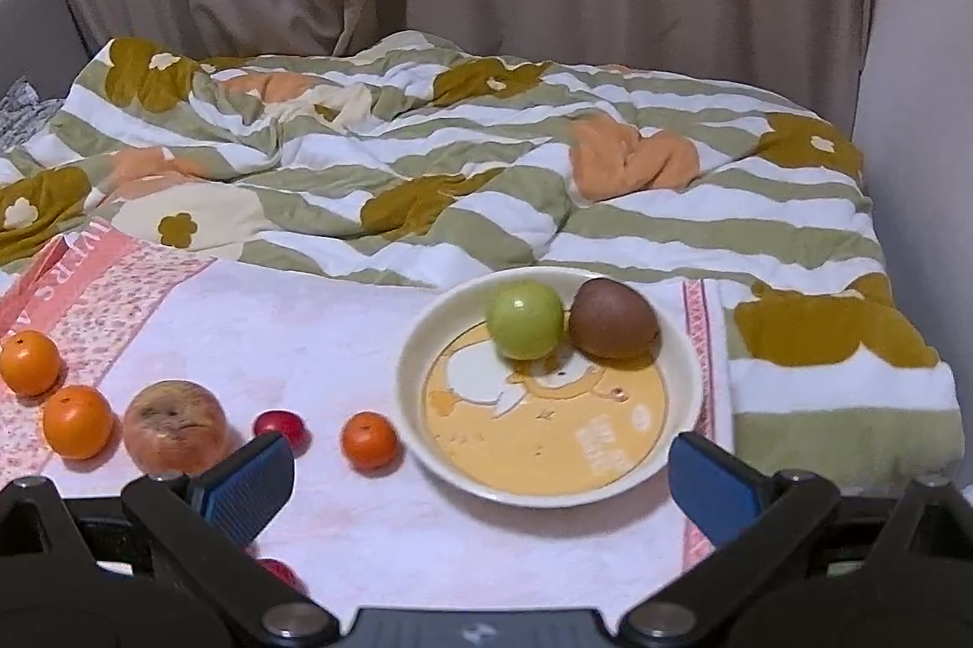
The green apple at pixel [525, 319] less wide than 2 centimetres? No
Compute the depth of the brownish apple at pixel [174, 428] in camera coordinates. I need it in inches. Its depth is about 13.5 inches.
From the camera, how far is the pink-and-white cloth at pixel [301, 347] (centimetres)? Somewhere near 46.7 centimetres.
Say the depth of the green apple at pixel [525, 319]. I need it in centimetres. Close to 41.1 centimetres.
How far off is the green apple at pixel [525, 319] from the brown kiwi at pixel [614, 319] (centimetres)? Looks like 6.0 centimetres.
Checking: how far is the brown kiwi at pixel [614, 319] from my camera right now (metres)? It's roughly 0.413 metres from the lens.
